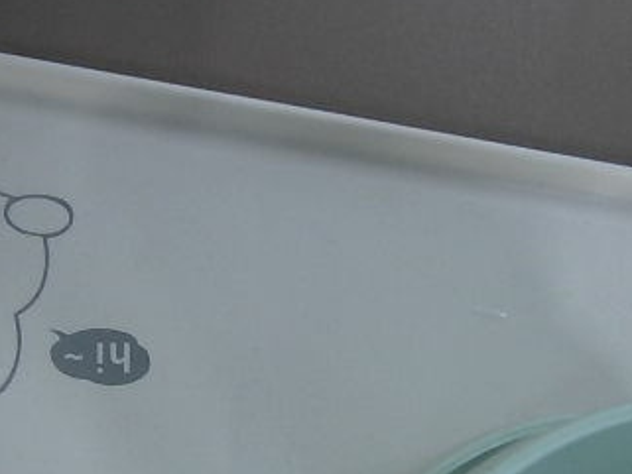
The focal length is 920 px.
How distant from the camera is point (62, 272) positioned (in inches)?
10.25

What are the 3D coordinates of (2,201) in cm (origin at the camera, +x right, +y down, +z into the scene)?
(-9.0, -1.0, 25.9)

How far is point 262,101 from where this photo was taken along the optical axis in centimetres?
26.8

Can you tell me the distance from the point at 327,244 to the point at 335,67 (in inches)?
2.09

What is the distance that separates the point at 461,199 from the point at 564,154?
0.117ft

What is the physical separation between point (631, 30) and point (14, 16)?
18.6cm

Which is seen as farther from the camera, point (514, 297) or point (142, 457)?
point (514, 297)

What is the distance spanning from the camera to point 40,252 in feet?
0.852

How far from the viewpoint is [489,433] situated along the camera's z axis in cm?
27.5

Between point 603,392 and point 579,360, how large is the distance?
0.012m

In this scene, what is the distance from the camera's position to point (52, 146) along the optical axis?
0.262m

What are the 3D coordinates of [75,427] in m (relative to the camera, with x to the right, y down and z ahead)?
(-0.069, 0.055, 0.258)

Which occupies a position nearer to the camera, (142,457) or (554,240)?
(142,457)

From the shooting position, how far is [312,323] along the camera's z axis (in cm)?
27.0

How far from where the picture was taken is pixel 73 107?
0.864 ft

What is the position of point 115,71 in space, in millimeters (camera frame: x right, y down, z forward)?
(-58, -48, 268)

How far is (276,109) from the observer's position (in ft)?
0.879

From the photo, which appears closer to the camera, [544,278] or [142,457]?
[142,457]

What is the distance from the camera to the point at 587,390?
0.282 metres

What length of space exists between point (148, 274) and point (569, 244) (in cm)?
12.8

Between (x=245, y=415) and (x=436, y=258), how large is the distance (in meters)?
0.074
